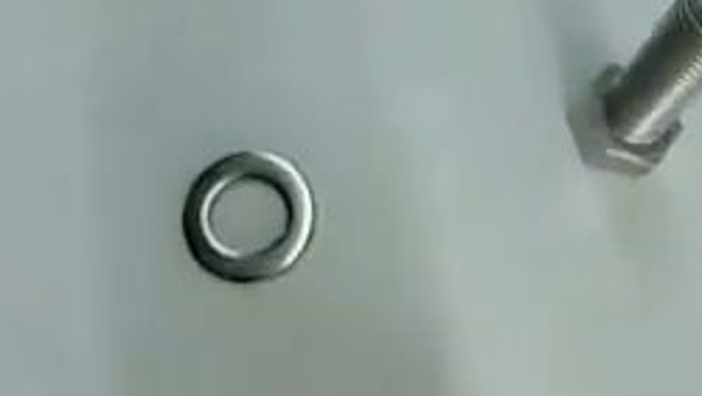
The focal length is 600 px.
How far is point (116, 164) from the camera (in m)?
0.164
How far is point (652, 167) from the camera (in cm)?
15.5
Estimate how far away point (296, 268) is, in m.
0.156
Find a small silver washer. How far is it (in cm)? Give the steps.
Position in the image: (240, 265)
Edges: (183, 217), (313, 217)
Size in the image = 313 − 183 = 130 px
True size ≈ 3.6 cm
Depth = focal length × true size ÷ size in the image = 600 × 3.6 ÷ 130 = 16.6 cm
